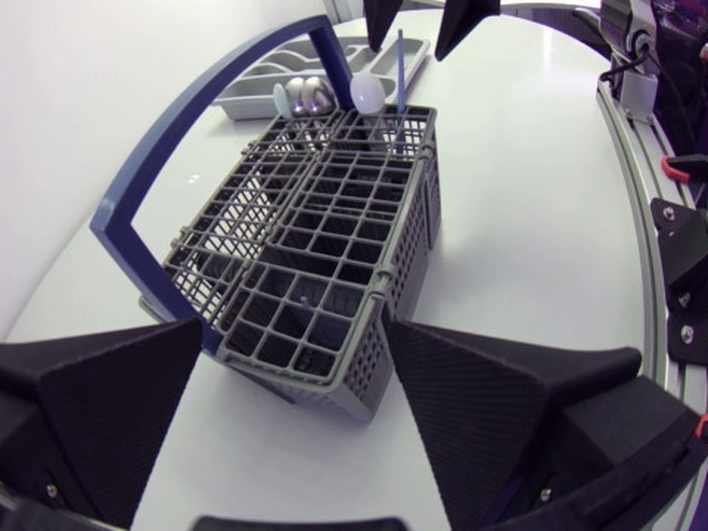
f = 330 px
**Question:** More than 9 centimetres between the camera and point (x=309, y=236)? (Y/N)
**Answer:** Y

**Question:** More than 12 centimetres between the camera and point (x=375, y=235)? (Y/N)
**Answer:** Y

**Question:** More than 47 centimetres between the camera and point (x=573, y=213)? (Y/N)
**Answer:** N

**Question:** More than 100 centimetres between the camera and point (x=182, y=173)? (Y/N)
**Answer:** N

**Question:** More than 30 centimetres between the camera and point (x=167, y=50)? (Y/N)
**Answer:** Y

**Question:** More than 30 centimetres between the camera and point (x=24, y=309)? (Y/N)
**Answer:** Y

